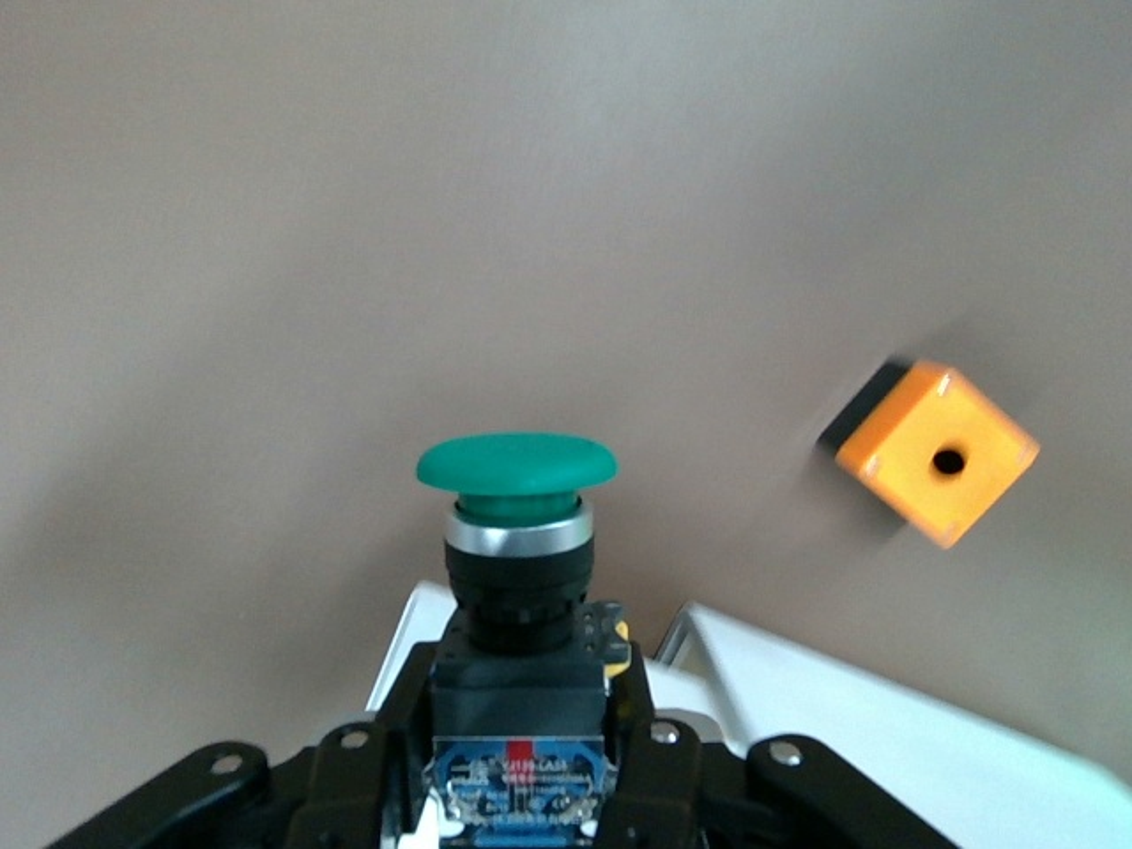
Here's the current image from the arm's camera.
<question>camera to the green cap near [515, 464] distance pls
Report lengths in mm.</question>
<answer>about 137 millimetres</answer>
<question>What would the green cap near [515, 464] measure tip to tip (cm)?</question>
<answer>about 3.9 centimetres</answer>
